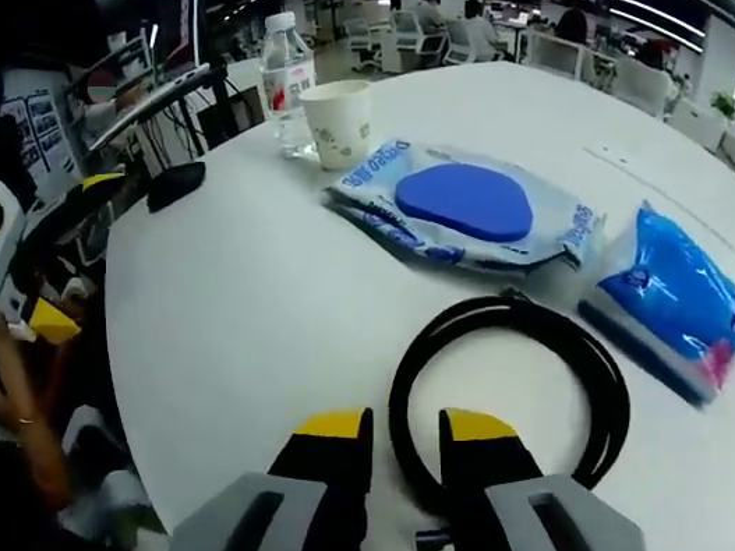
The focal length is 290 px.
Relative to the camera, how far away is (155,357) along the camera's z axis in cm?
18.0

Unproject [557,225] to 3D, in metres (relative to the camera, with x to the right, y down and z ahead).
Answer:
(0.137, -0.037, 0.181)

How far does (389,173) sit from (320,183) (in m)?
0.076

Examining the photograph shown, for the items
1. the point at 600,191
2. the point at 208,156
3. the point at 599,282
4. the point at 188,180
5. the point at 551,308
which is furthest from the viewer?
the point at 208,156

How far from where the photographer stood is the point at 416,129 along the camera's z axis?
354mm

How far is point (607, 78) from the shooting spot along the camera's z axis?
5.123 ft

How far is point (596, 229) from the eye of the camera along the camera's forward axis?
16.6 centimetres

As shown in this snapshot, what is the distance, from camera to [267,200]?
28.5 cm

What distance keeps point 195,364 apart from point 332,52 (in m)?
5.590

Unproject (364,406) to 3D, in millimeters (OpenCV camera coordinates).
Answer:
(-3, 69, 145)

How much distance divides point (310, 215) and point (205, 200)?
0.164 meters

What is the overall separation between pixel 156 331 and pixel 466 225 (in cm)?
25.8

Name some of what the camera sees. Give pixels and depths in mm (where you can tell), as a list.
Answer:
- cable (506, 394)
- wipes (463, 209): 203 mm

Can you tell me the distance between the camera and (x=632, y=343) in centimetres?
13.0

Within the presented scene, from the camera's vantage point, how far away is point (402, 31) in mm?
2420

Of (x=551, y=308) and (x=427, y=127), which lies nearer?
(x=551, y=308)

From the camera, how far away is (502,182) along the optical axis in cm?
21.4

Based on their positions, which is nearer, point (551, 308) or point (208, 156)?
point (551, 308)
